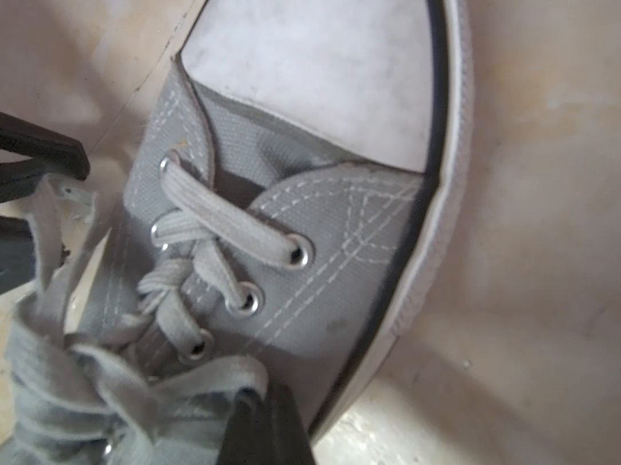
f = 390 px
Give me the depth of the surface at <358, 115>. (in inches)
3.5
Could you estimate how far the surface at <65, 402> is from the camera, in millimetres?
81
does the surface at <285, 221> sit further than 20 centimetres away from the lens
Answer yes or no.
no
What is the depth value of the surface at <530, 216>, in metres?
0.113
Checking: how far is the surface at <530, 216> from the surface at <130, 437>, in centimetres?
11.5
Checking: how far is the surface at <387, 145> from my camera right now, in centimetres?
8.9
